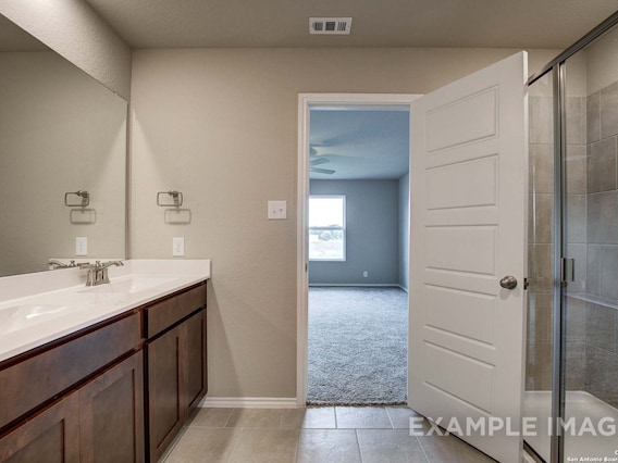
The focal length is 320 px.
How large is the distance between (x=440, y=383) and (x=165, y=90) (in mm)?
2625

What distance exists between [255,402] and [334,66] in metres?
2.36

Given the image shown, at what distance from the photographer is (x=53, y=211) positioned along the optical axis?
5.36ft

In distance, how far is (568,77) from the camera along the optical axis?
5.34 ft

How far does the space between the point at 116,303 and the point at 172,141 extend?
1302 mm

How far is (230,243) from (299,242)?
48 cm

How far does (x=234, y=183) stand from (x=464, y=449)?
2113 millimetres

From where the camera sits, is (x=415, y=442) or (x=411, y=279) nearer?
(x=415, y=442)

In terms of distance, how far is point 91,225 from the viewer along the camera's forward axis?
6.10 feet

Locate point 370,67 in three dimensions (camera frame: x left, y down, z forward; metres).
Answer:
(-0.42, -1.12, 2.16)

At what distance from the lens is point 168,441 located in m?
1.60

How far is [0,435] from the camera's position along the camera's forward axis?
0.80 metres

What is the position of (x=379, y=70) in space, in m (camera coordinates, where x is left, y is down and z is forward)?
(-0.48, -1.11, 2.16)

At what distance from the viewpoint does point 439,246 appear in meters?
1.92

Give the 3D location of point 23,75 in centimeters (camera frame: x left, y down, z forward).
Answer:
(131, -72, 147)

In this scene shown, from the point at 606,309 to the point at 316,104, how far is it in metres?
2.18

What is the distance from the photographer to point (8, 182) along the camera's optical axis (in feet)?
4.61

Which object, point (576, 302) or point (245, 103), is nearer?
point (576, 302)

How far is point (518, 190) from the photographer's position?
156cm

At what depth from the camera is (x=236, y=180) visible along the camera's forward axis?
2197mm

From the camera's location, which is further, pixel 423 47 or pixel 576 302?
pixel 423 47
